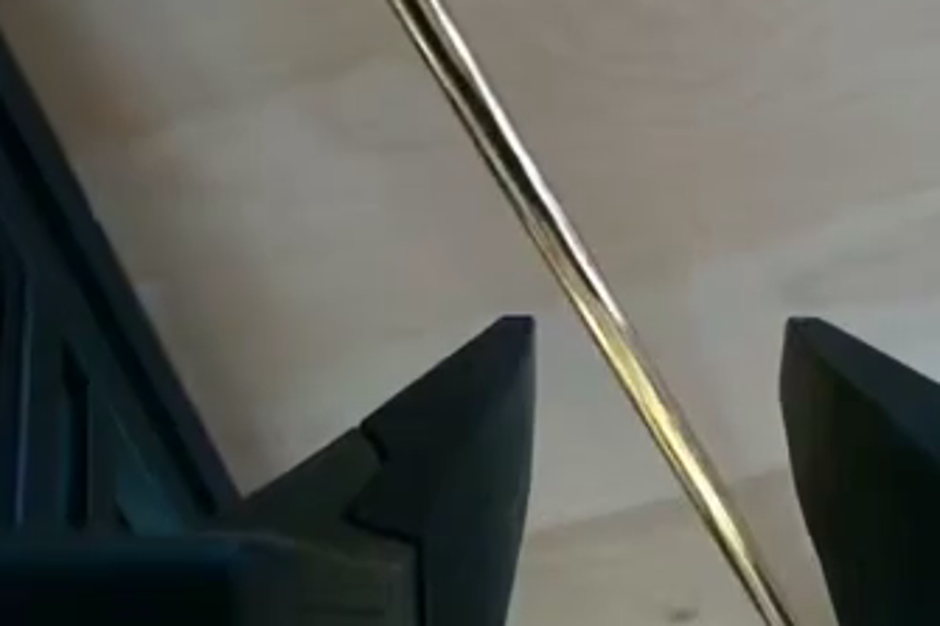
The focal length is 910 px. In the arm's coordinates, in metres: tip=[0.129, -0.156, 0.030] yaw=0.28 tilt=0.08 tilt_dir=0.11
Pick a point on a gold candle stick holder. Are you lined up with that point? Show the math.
Gold candle stick holder: at (481, 130)
Where the gripper would land: (616, 222)
Offset right in the image ≈ -0.022 m
Offset up in the image ≈ 0.016 m
Image right, in the arm's axes = (cos(yaw), sin(yaw)) = (cos(0.28), sin(0.28)) = (0.961, 0.276)
Image up, in the arm's axes = (-sin(yaw), cos(yaw)) = (-0.276, 0.961)
Move = offset right · image right + offset up · image up = -0.022 · (0.961, 0.276) + 0.016 · (-0.276, 0.961) = (-0.026, 0.009) m
Goal = tip + move = (0.129, -0.156) + (-0.026, 0.009) = (0.103, -0.147) m
Distance to move = √((-0.026)² + 0.009²) = 0.028 m
Lined up (within 0.02 m)? 0.028 ≥ 0.02, so no
